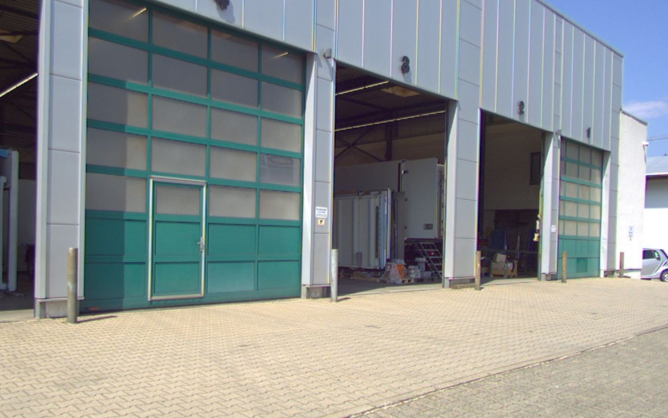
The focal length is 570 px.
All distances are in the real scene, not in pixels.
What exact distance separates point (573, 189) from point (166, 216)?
660 inches

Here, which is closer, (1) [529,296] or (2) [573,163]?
(1) [529,296]

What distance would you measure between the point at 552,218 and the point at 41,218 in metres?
16.7

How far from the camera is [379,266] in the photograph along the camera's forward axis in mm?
17209

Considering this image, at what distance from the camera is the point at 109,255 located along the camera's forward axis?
8.25 metres

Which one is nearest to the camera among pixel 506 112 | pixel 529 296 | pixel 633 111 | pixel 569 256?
pixel 529 296

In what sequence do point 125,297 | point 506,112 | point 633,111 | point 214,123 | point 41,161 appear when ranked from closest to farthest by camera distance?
point 41,161 < point 125,297 < point 214,123 < point 506,112 < point 633,111

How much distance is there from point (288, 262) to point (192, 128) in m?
3.22

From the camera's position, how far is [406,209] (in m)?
19.0

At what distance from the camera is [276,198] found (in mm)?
10907

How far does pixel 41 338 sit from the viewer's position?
606 centimetres

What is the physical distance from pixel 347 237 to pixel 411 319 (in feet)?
28.2

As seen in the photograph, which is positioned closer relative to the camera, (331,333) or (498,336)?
(331,333)

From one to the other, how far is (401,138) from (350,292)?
20.1 metres

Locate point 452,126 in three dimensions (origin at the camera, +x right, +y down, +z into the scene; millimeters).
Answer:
(2989, -2042, 15486)

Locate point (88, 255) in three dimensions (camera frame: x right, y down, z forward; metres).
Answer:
(-3.65, 0.66, 8.00)

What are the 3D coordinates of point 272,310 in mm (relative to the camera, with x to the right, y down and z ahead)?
(-1035, 1623, 9289)

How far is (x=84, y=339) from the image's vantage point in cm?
625

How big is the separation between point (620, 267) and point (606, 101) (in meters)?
6.27

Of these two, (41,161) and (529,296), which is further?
(529,296)

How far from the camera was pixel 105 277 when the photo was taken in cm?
821

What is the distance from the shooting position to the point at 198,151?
955 centimetres

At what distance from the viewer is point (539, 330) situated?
948 cm
